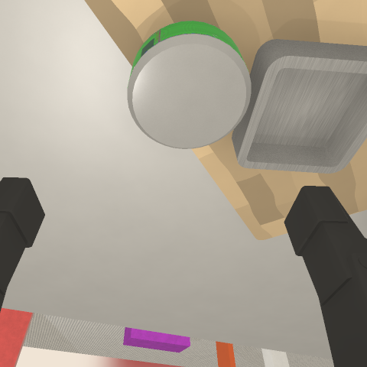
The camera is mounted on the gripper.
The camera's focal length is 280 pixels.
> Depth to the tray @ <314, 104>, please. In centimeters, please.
23.2 centimeters.
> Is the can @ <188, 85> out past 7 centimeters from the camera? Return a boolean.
True
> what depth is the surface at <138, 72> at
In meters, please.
0.175 meters.
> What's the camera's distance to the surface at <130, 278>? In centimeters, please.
44.6 centimeters.
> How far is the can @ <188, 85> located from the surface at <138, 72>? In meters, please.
0.033 meters.
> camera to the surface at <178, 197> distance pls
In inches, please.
12.3 inches.
